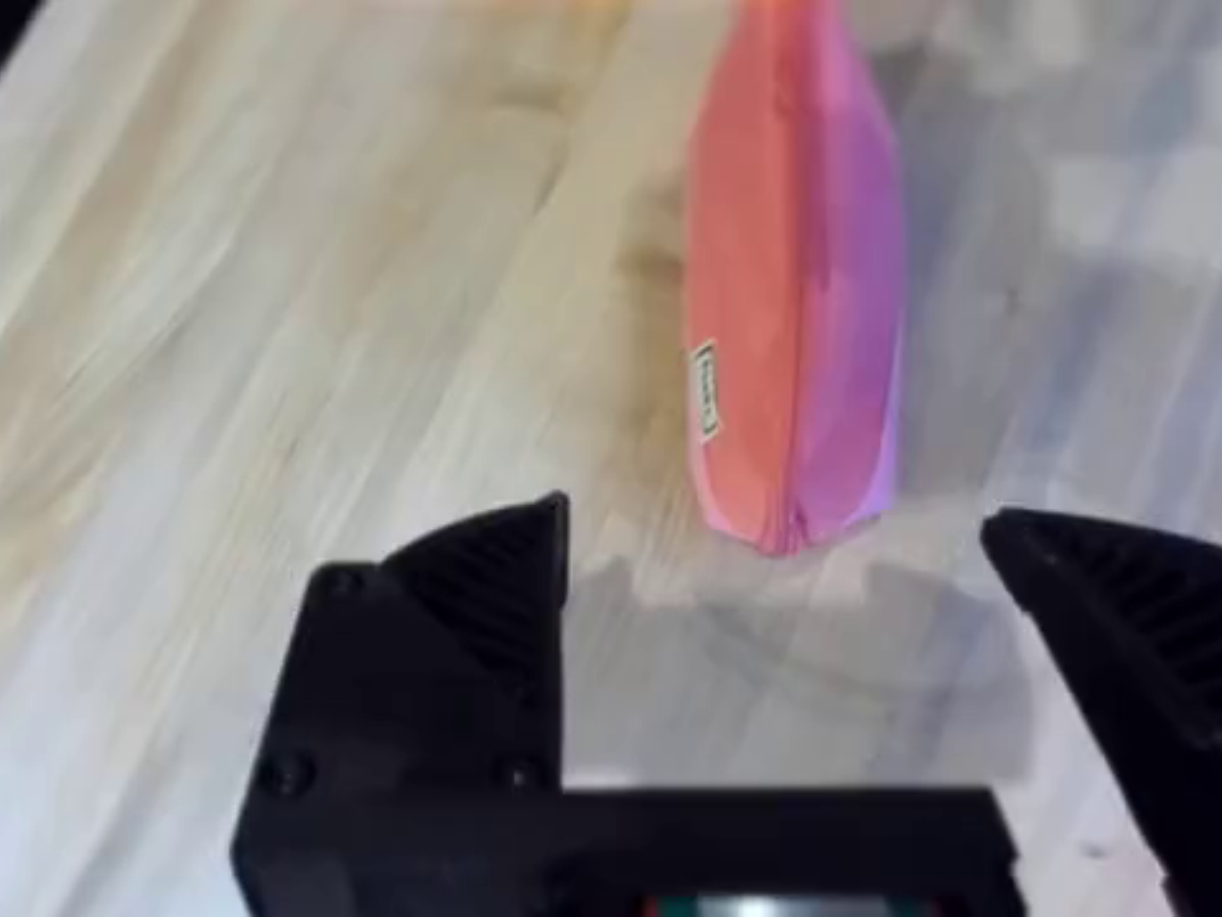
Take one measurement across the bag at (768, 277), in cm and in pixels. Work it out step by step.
Real span: about 8.4 cm
Opposite edges: (686, 277), (902, 277)
Span in the image = 902 - 686 = 216 px
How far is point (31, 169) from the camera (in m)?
0.487
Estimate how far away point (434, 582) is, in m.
0.165
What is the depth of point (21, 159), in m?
0.490
